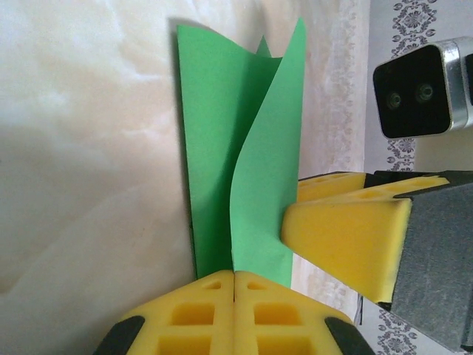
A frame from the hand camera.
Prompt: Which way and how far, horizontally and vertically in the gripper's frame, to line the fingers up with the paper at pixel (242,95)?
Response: right by 0.3 cm, up by 5.3 cm

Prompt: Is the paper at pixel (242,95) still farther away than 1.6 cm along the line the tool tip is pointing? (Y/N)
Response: Y

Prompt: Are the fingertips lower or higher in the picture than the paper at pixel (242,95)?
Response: lower

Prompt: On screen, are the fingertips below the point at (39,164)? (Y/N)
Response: Y

